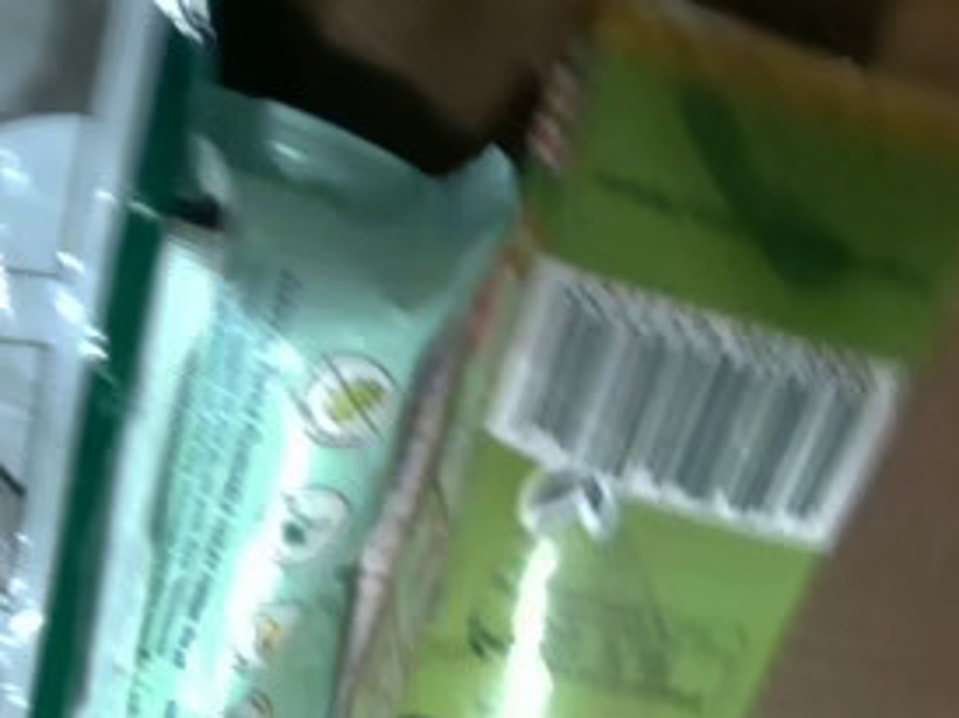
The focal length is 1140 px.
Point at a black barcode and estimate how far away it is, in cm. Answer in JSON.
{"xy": [694, 404], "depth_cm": 10.7}
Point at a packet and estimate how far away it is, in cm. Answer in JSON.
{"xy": [754, 190], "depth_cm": 10.2}
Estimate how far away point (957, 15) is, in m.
0.147
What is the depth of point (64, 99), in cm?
12.4
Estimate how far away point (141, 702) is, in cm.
16.4
